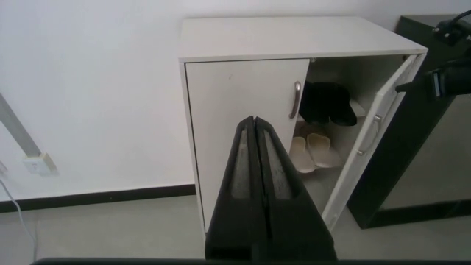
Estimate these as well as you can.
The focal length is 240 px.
If the curved metal handle and the white slipper were towed in a line straight toward the camera, would the curved metal handle be in front?
1: no
2: yes
2
Reading the picture as a north-up map, is the white slipper further north than the curved metal handle?
1: no
2: yes
1
Which way should the white slipper slide to get farther from the centre of the photo, right or left?
1: left
2: right
2
Is the horizontal gap from the white slipper to the left edge bigger than half the image width?
1: yes
2: no
1
Towing the curved metal handle and the white slipper away from the lens together, is the white slipper the trailing one?
1: yes
2: no
2
Using screen coordinates where y increases downward, is the dy needed to move a cursor from the white slipper to the curved metal handle negative or positive?
1: negative
2: positive
1
